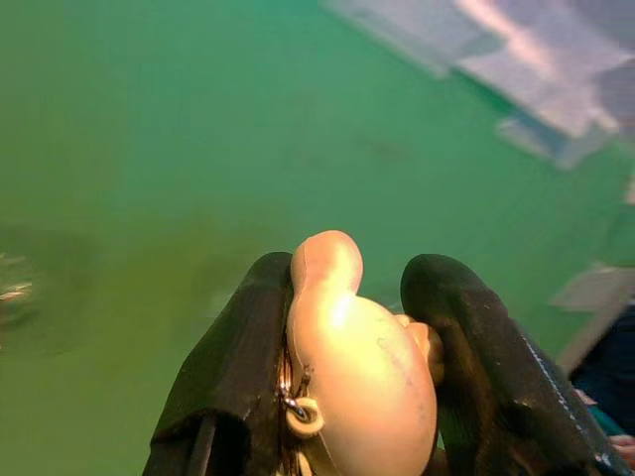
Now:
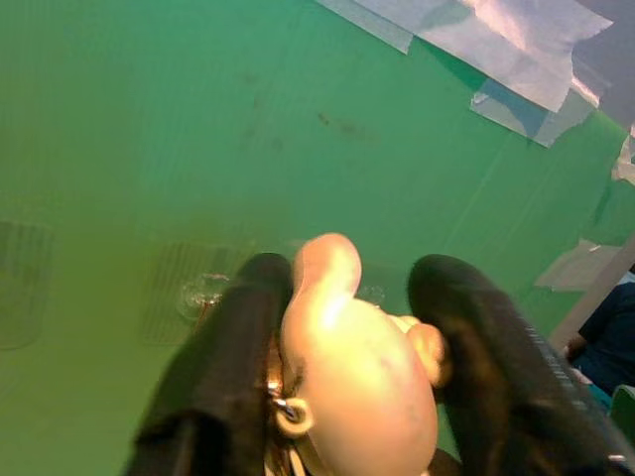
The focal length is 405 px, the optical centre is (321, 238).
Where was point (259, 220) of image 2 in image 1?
[292, 234]
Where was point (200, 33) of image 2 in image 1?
[254, 56]
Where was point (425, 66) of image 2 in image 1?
[457, 93]
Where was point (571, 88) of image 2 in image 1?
[592, 116]
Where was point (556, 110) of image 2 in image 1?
[577, 137]
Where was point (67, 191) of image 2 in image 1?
[118, 201]
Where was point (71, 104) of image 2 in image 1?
[131, 119]
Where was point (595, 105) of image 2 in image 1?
[614, 133]
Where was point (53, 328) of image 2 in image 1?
[91, 332]
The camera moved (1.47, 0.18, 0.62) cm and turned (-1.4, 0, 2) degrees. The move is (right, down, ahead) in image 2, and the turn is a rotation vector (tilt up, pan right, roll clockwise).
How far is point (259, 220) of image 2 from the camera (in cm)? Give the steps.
In image 1: (292, 234)
Lens distortion: small
With the camera's turn undone = (292, 234) rotated by (1.4, 0, -2) degrees = (292, 225)
Shift in x = 292 - 259 = 33 px
Pixels from centre = 292 - 321 = -29 px
Depth = (focal length * move right - pixels from centre * move ahead) / shift = (405 * 1.47 - (-29) * 0.62) / 33 = (595.35 - (-17.98)) / 33 = 613.33 / 33 = 18.6 cm
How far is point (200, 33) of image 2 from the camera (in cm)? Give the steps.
In image 1: (254, 56)
Lens distortion: small
With the camera's turn undone = (254, 56) rotated by (1.4, 0, -2) degrees = (247, 46)
Shift in x = 247 - 200 = 47 px
Pixels from centre = 247 - 321 = -74 px
Depth = (focal length * move right - pixels from centre * move ahead) / shift = (405 * 1.47 - (-74) * 0.62) / 47 = (595.35 - (-45.88)) / 47 = 641.23 / 47 = 13.6 cm
